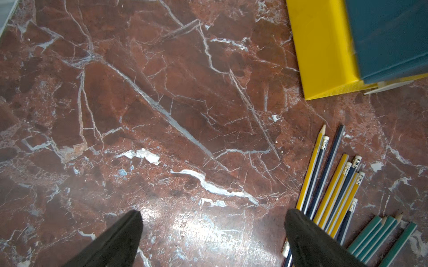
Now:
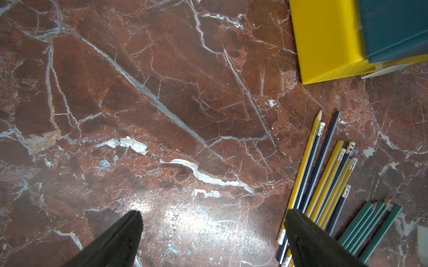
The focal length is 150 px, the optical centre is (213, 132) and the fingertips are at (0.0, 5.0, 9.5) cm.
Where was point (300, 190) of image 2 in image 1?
[305, 203]
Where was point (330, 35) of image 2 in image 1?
[328, 57]
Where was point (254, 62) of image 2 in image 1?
[258, 80]
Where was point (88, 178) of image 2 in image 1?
[108, 185]
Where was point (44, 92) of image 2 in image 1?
[76, 110]
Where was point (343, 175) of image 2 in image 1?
[350, 189]
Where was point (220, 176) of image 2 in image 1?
[225, 187]
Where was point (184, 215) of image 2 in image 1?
[191, 223]
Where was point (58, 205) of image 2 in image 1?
[82, 208]
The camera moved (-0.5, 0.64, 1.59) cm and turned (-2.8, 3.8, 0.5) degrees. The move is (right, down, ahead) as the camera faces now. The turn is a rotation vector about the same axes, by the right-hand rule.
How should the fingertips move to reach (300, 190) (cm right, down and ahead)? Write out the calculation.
Same point in image 1: (305, 203)
Lens distortion: small
Corrected for the turn = (305, 203) rotated by (2.8, -3.8, -0.5) degrees = (291, 191)
Parallax in x = 291 − 300 = -9 px, too small to triangulate
Depth ≈ 20.6 cm
Right of the camera ≈ 12.0 cm
Down from the camera ≈ 7.4 cm
From the fingertips = (right, down, depth) − fingertips = (12.0, 7.4, 20.6) − (0.0, 5.0, 9.5) = (12.0, 2.4, 11.1) cm
Would the fingertips close on that exact spot? no
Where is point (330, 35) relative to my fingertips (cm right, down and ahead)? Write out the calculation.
Same point in image 1: (328, 57)
Lens distortion: small
Corrected for the turn = (328, 57) rotated by (2.8, -3.8, -0.5) degrees = (315, 50)
Parallax in x = 315 − 330 = -15 px
Pixels from centre = 315 − 213 = 102 px
Depth = (focal length × move right − pixels from centre × move ahead) / parallax = (150 × (-0.5) − 102 × 1.59) / (-15) = (-75 − 162.18) / (-15) = -237.18 / (-15) = 15.8 cm
Right of the camera ≈ 12.4 cm
Down from the camera ≈ -9.7 cm
From the fingertips = (right, down, depth) − fingertips = (12.4, -9.7, 15.8) − (0.0, 5.0, 9.5) = (12.4, -14.7, 6.3) cm
Would the fingertips close on that exact spot? no
